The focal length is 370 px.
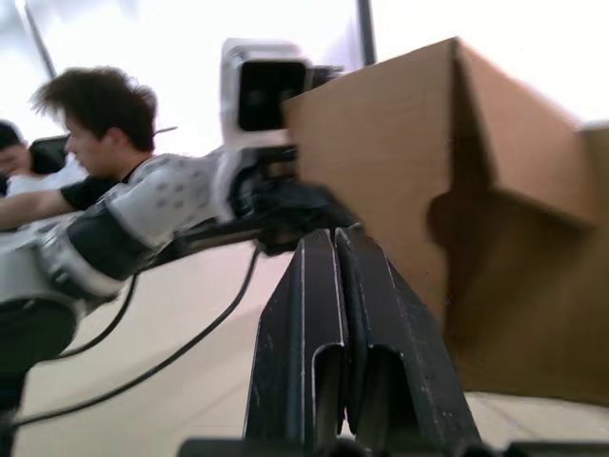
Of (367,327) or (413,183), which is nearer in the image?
(367,327)

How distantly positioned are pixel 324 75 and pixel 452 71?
0.438 feet

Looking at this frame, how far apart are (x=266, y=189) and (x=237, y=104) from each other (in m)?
0.05

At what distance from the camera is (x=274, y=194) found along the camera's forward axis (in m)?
0.18

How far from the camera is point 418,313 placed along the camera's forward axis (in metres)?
0.07

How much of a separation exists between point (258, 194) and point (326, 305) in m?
0.14

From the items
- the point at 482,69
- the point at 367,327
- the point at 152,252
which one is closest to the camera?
the point at 367,327

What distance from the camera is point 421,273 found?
0.10 m

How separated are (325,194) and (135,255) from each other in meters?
0.18

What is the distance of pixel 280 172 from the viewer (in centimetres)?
19.5

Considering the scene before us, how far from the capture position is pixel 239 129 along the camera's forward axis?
0.20m

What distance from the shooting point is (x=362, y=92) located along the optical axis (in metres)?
0.12

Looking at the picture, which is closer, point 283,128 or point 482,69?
point 482,69

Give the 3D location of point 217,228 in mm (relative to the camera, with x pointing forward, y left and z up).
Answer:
(194, 42, -1)

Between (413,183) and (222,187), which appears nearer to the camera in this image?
(413,183)

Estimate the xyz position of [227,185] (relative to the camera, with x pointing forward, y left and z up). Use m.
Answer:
(0.212, 0.040, 0.024)

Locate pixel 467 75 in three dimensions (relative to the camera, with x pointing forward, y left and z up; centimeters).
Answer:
(9.1, -4.2, 3.8)

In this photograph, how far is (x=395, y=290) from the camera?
0.07m

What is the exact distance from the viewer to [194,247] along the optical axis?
18.8 cm

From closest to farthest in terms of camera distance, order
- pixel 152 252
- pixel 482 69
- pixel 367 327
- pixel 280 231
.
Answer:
1. pixel 367 327
2. pixel 482 69
3. pixel 280 231
4. pixel 152 252

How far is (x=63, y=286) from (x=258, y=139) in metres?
0.17

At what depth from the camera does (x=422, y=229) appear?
101mm
